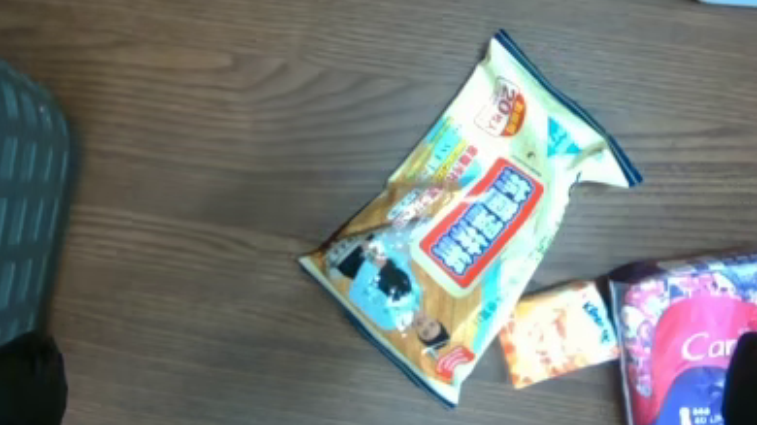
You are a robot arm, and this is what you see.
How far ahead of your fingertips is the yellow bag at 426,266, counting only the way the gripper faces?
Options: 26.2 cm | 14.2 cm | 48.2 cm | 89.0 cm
26.2 cm
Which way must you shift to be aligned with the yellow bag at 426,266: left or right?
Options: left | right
right
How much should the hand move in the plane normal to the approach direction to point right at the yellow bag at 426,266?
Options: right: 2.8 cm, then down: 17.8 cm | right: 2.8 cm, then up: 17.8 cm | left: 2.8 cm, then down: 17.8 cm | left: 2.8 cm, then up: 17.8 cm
right: 2.8 cm, then down: 17.8 cm
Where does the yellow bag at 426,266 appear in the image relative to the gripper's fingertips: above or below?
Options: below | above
above
